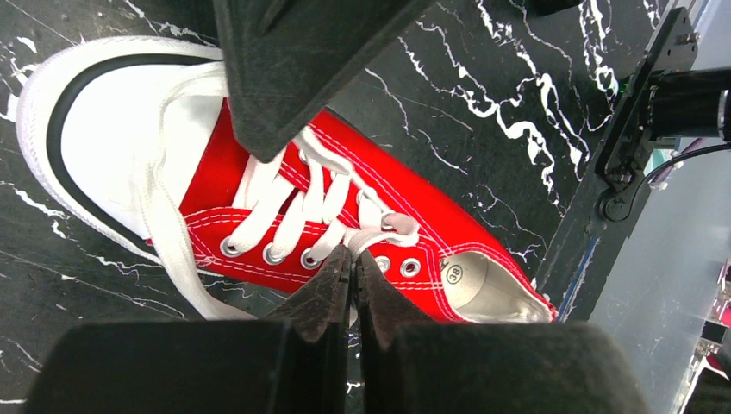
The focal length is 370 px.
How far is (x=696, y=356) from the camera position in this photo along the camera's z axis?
621mm

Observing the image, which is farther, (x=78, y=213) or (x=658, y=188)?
(x=658, y=188)

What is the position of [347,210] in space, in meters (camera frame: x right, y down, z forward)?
(-0.005, 0.000, 0.154)

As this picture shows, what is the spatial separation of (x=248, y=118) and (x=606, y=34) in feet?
1.16

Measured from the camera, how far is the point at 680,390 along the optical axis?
606 millimetres

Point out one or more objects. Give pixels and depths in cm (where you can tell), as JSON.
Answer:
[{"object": "shoe", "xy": [415, 207], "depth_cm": 16.7}, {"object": "white lace", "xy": [380, 234]}]

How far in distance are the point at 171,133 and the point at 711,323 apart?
850 millimetres

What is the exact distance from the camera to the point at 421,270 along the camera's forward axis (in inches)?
6.62

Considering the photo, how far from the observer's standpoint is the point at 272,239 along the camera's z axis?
0.14m

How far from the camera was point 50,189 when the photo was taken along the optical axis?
0.11 m

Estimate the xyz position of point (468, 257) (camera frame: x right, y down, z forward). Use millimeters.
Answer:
(56, 24, 192)

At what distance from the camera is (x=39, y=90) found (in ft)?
0.35

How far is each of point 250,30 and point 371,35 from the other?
30 millimetres

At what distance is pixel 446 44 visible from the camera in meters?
0.23

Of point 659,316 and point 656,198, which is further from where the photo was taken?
point 659,316

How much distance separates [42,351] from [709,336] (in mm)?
873

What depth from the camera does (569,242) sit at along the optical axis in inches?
13.63

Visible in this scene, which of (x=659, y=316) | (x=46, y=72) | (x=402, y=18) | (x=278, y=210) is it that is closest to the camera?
(x=402, y=18)
